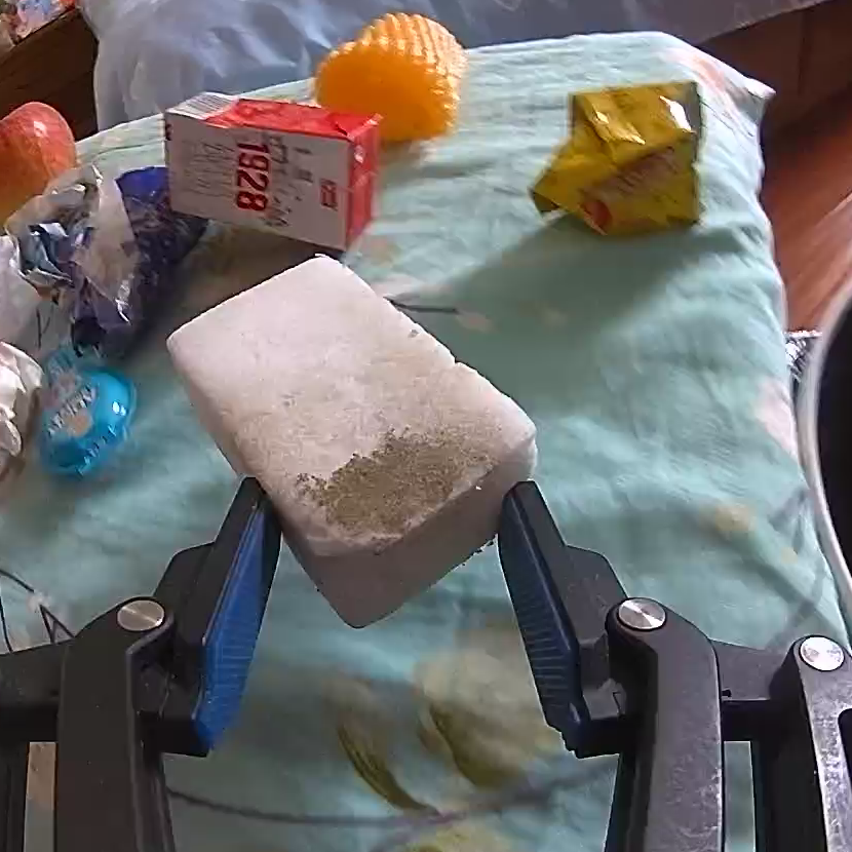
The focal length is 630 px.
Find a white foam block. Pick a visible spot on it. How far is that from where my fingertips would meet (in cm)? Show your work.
Where the fingertips would meet: at (389, 507), depth ≈ 12.9 cm
White foam block: at (384, 454), depth ≈ 11.0 cm
Ahead = object depth - fingertip depth = 11.0 - 12.9 = -1.9 cm
Right of the fingertips ≈ -0.1 cm
Down from the fingertips ≈ -1.5 cm
Distance = sqrt(ahead^2 + right^2 + down^2) = sqrt((-1.9)^2 + (-0.1)^2 + (-1.5)^2) = 2.4 cm
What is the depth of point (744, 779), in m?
0.08
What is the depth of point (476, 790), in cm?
10.3
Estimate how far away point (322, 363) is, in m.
0.13
